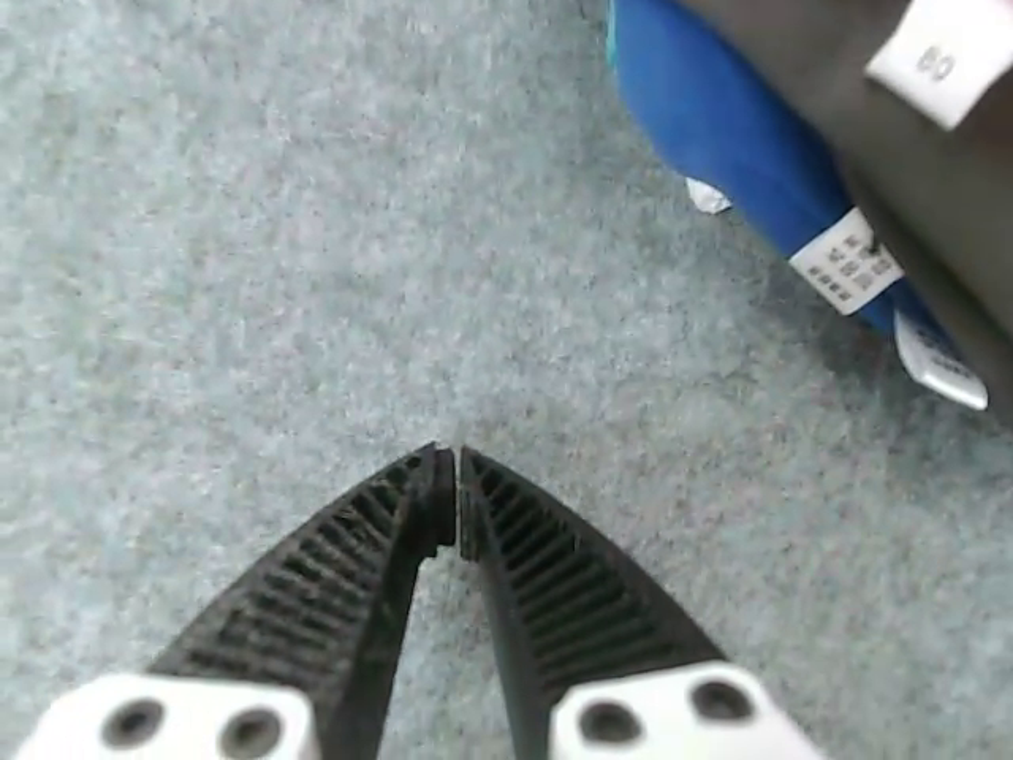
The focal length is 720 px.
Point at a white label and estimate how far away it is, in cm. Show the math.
Position in the image: (846, 265)
Edge pixels: (816, 289), (878, 242)
Span in pixels = √((878 - 816)² + (289 - 242)²) = 78 px
Physical span ≈ 1.2 cm
Distance = focal length · physical span / span in pixels = 720 · 1.2 / 78 = 11.1 cm
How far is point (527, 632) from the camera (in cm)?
8.9
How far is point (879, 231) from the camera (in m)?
0.10
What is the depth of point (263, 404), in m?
0.13
